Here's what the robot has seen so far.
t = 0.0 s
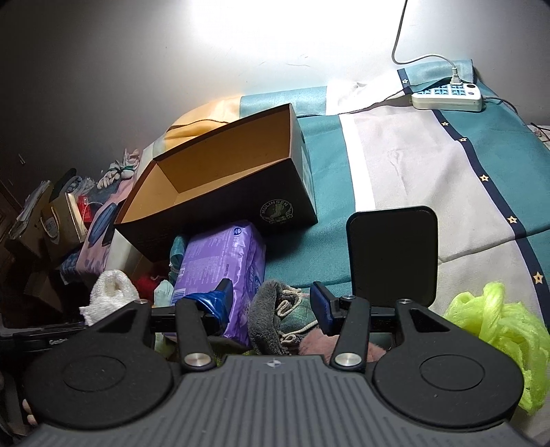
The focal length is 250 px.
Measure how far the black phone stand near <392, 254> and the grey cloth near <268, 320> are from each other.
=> 11.9cm
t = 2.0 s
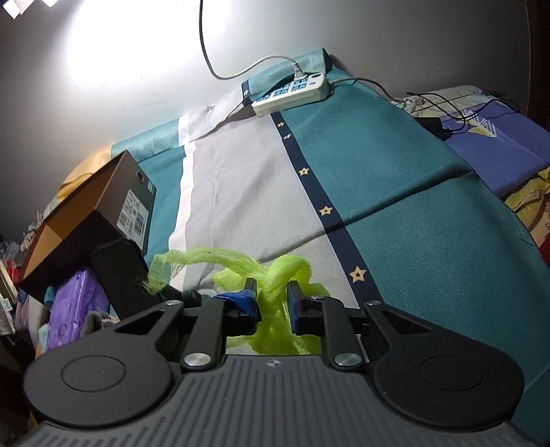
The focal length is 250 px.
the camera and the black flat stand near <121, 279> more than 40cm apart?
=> no
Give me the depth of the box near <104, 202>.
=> 30.9cm
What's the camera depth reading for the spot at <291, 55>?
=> 55.3cm
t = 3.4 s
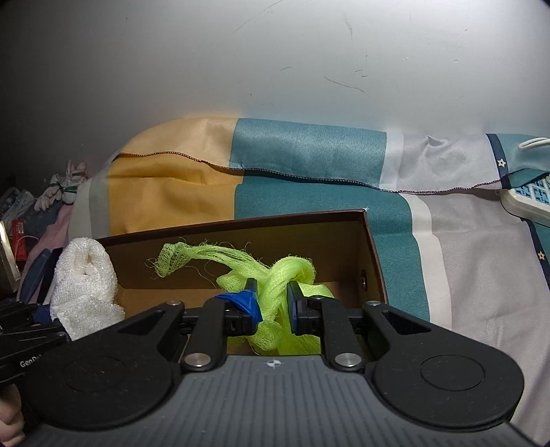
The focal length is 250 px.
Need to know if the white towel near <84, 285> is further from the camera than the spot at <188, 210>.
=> no
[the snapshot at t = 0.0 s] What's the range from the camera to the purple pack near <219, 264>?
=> 28.4cm
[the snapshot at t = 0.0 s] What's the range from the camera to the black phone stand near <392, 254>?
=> 17.6cm
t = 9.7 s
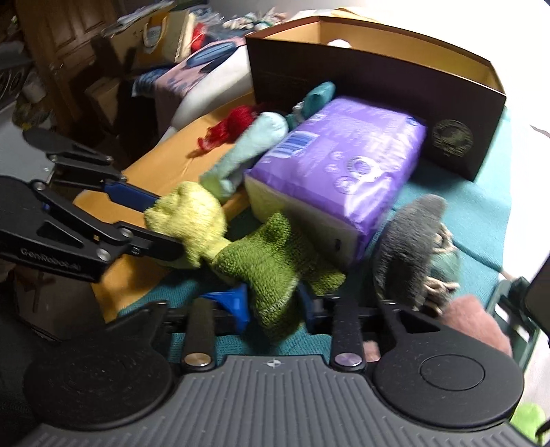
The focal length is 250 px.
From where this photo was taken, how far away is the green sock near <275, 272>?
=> 14.9cm
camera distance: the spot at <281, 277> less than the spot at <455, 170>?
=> yes
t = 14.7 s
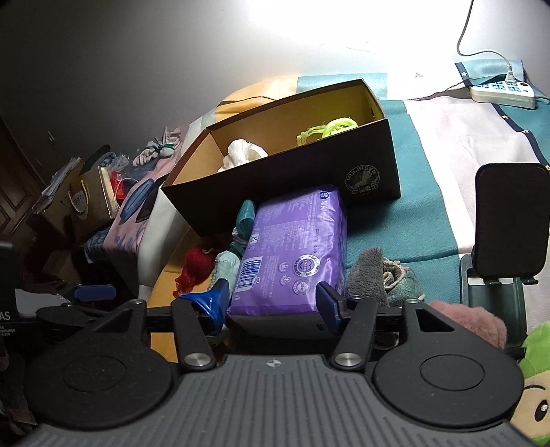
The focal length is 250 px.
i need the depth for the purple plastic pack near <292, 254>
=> 22.6cm
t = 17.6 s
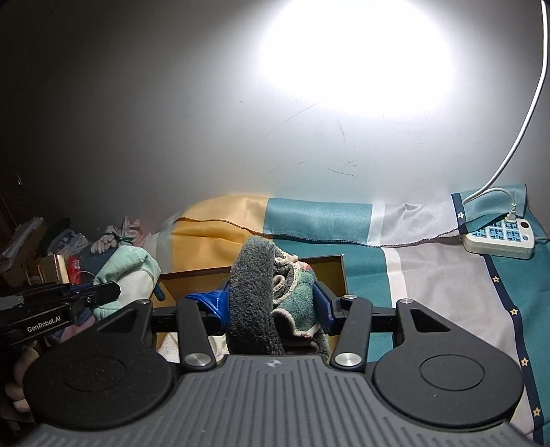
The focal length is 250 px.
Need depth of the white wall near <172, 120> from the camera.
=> 55.3cm
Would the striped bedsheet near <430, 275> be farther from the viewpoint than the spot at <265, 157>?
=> no
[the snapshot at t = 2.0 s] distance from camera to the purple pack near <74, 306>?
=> 25.5cm
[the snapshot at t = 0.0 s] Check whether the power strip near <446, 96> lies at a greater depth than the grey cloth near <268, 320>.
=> yes
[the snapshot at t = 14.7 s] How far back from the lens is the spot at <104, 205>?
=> 69.4cm
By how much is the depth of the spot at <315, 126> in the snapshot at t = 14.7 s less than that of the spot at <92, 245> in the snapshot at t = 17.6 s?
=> 31.5cm
